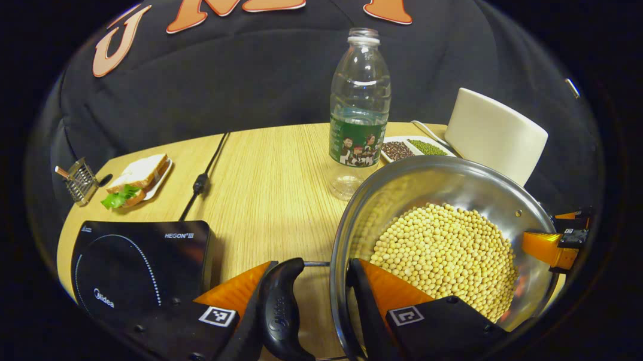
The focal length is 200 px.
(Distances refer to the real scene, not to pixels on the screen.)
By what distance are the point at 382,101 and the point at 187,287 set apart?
0.773ft

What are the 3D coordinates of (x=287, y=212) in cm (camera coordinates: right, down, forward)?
(-4.1, 4.4, 22.2)

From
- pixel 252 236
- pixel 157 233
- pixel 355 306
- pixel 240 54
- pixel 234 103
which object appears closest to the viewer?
pixel 355 306

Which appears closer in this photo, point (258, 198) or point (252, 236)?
point (252, 236)

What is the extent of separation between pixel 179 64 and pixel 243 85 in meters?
0.176

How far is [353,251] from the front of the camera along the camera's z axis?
144 mm

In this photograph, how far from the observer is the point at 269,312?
0.071 metres

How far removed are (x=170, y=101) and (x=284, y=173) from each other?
1.161 ft

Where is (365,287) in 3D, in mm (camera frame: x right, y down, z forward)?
(27, 72, 94)

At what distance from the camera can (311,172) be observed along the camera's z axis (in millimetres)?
281

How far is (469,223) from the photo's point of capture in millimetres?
179

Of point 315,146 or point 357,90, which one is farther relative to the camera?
point 315,146

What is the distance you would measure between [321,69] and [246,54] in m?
0.160

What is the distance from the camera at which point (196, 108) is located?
0.333 meters

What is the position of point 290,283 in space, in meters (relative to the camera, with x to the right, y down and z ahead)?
(-0.019, 0.074, 0.102)

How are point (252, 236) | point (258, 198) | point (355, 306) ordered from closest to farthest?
point (355, 306) → point (252, 236) → point (258, 198)

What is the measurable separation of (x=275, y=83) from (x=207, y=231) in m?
0.342

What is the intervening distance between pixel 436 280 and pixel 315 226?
0.150m

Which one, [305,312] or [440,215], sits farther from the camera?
[440,215]

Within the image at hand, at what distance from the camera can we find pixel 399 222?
7.55 inches

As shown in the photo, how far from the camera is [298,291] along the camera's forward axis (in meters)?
0.148

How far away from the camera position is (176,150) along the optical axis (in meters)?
0.330

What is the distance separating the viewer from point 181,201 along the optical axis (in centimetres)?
21.8
